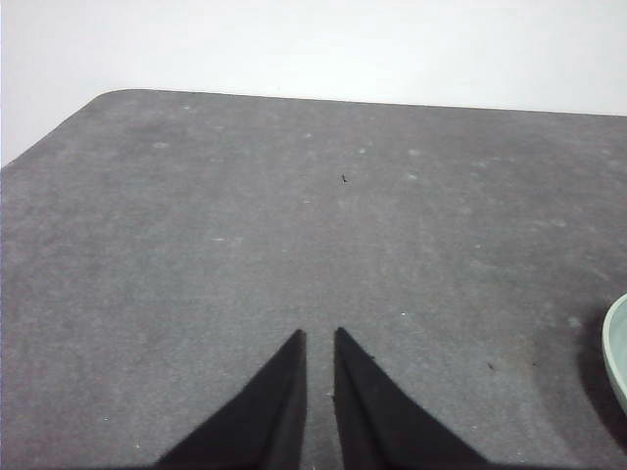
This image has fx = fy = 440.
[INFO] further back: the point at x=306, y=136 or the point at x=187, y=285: point at x=306, y=136
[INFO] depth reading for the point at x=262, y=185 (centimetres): 45
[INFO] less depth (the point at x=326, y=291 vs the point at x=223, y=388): point at x=223, y=388
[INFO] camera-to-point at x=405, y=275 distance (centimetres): 34
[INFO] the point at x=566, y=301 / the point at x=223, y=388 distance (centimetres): 25
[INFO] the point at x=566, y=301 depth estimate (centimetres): 33
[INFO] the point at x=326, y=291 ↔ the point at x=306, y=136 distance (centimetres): 30
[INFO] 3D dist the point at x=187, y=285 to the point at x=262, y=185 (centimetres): 16
